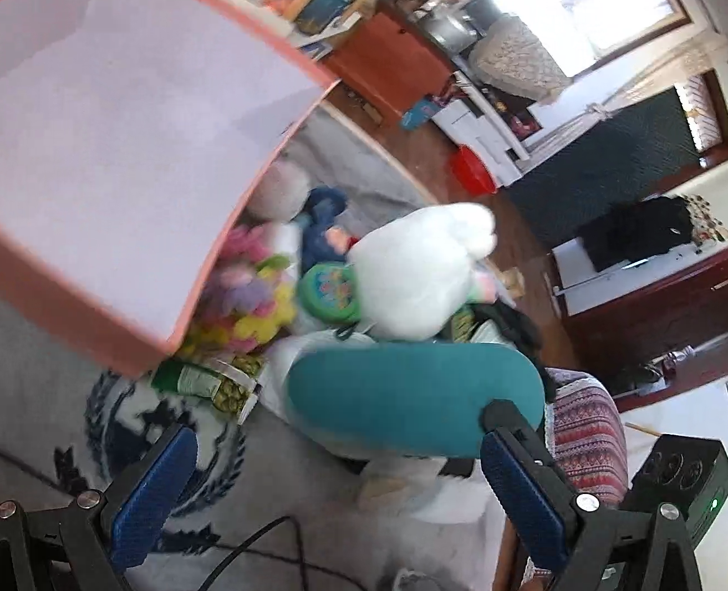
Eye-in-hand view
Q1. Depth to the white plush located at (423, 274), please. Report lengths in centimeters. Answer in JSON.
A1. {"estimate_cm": 28.5}

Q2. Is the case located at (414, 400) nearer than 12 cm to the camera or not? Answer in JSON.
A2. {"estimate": false}

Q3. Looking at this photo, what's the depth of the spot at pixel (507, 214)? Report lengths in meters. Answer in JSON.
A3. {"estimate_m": 2.312}

